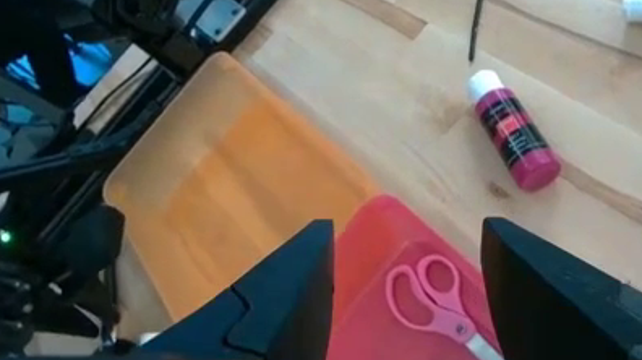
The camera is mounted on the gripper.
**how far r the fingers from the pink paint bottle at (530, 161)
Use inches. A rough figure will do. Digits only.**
11

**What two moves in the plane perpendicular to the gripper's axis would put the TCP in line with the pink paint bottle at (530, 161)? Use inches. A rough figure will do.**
right: 4, down: 3

